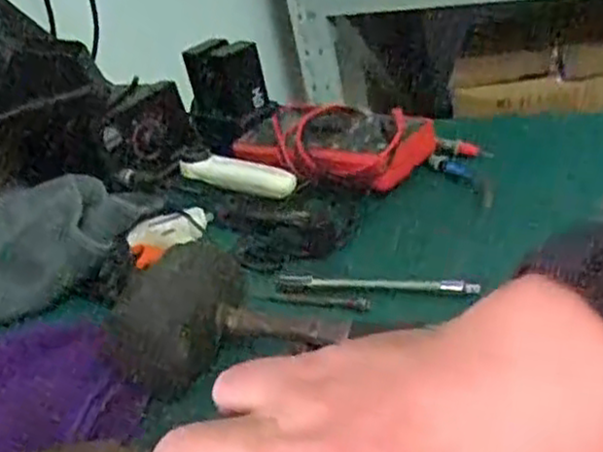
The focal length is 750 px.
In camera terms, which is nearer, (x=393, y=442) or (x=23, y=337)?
(x=393, y=442)

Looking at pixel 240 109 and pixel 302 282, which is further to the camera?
pixel 240 109

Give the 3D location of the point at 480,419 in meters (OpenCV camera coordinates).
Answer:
(0.047, 0.051, 0.198)

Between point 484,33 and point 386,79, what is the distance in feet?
1.053

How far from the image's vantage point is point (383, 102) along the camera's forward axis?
1979 mm

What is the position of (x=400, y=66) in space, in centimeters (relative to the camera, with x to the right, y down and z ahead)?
(23.7, -38.3, 180.9)

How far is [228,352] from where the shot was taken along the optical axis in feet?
1.501

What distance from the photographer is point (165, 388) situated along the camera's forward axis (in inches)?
17.64

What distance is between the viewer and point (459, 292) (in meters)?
0.496

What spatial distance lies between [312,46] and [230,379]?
1474 millimetres

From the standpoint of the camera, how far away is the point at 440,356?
21.5 cm

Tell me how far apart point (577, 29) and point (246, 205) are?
1.099 m

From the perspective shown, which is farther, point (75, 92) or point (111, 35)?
point (111, 35)

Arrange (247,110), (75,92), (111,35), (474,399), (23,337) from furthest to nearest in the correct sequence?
(111,35) → (247,110) → (75,92) → (23,337) → (474,399)

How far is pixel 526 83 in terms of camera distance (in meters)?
1.383

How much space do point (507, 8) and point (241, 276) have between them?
1073 mm

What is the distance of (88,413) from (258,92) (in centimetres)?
41.0

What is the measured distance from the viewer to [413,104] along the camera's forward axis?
1927 mm

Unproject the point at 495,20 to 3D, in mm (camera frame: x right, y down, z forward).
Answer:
(392, -415, 1524)

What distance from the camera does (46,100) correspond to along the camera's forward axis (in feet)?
2.295

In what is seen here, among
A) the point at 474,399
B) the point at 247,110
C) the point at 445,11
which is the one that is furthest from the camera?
the point at 445,11

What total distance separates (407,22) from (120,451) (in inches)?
53.14

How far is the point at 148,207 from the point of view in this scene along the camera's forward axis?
0.678 m
